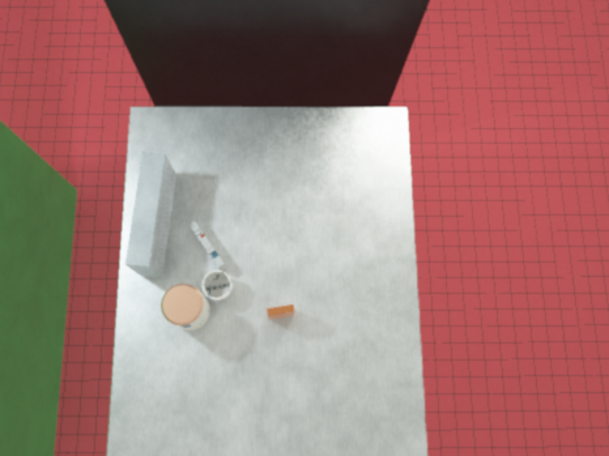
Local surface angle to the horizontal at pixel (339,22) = 90 degrees
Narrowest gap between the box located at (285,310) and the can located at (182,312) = 0.111 m
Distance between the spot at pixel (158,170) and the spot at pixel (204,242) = 0.161 m
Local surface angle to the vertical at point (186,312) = 89 degrees
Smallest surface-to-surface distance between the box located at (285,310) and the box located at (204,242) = 0.120 m
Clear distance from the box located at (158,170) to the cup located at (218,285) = 0.086 m
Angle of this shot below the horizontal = 76 degrees
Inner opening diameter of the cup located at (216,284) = 0.049 m
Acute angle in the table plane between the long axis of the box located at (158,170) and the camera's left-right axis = 85 degrees
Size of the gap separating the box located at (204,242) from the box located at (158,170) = 0.045 m
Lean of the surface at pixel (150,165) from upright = 90 degrees
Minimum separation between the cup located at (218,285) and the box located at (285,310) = 0.079 m
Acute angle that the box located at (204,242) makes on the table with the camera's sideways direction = 54 degrees
